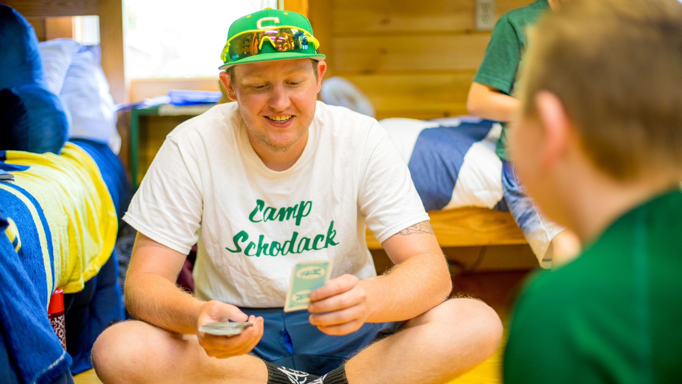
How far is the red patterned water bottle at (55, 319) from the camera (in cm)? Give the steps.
Endpoints: (60, 288), (64, 350)
Actual size ≈ 15.5 cm
Size in the image = √((64 - 60)² + (350 - 288)²) = 62 px
Focal length ≈ 530 px
Depth = focal length · actual size / size in the image = 530 · 15.5 / 62 = 132.5 cm
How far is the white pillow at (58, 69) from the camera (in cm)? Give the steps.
Endpoints: (58, 38), (58, 95)
Actual size ≈ 23.1 cm
Size in the image = 95 - 38 = 57 px
Depth = focal length · actual size / size in the image = 530 · 23.1 / 57 = 214.8 cm
